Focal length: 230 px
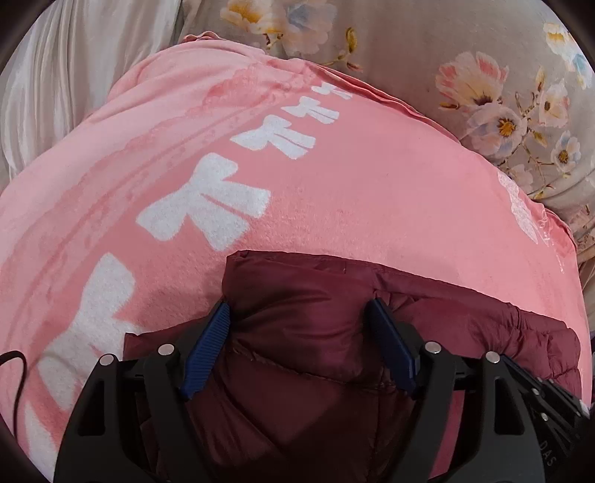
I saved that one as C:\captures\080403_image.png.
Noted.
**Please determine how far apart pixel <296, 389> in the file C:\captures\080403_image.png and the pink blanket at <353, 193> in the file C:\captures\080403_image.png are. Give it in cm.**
approximately 20.2 centimetres

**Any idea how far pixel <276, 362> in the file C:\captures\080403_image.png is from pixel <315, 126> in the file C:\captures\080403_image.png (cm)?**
approximately 33.5 centimetres

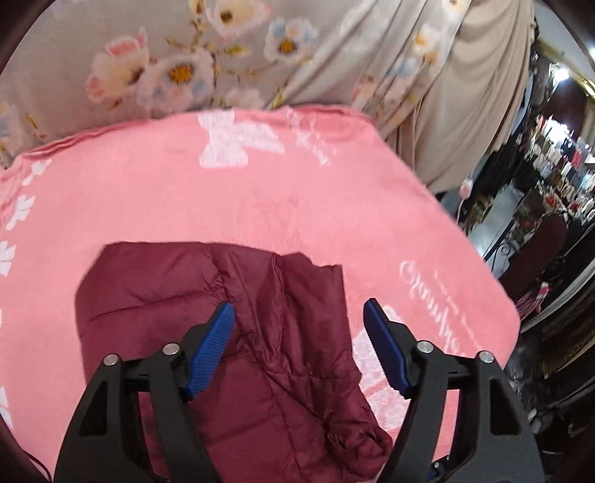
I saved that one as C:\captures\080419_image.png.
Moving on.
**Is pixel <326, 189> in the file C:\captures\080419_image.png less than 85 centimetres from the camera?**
yep

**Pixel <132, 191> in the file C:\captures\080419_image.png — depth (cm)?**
approximately 35.4 centimetres

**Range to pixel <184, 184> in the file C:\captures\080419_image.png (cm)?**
approximately 39.5 centimetres

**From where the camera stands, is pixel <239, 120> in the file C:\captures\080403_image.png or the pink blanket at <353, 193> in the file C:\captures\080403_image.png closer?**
the pink blanket at <353, 193> in the file C:\captures\080403_image.png

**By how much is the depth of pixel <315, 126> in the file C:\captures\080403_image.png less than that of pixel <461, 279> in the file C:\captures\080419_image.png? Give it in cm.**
8.7 centimetres

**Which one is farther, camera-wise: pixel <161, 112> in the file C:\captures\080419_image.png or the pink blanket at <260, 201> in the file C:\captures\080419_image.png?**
pixel <161, 112> in the file C:\captures\080419_image.png

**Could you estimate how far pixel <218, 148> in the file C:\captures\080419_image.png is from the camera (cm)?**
approximately 49.1 centimetres

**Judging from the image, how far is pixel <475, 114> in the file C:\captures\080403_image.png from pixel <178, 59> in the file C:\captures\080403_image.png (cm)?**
approximately 71.6 centimetres

